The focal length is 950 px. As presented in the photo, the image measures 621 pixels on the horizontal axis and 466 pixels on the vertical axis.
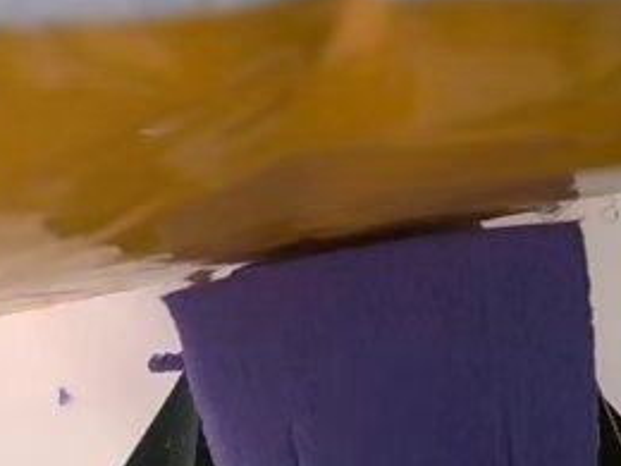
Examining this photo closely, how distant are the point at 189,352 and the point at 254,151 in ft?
0.052

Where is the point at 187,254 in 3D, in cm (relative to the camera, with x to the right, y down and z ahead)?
(-0.8, 0.1, 6.1)

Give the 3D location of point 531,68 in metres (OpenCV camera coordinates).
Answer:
(0.012, -0.009, 0.050)

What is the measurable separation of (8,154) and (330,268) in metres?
0.021

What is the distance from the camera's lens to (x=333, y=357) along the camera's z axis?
0.198 ft

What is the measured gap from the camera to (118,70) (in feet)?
0.156

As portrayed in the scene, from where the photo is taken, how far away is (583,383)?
6.3 cm

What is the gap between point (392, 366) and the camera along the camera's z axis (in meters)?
0.060

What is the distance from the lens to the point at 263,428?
0.199 feet

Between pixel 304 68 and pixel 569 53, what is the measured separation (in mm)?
14

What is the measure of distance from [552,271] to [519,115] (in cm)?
1.3

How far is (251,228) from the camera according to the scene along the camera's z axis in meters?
0.059

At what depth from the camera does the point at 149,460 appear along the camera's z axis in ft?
0.233

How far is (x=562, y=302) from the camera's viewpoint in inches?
2.45

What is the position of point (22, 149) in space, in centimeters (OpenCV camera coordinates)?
(-1.5, -0.4, 5.0)

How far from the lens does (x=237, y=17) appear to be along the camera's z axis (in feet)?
0.152

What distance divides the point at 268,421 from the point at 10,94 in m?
0.026
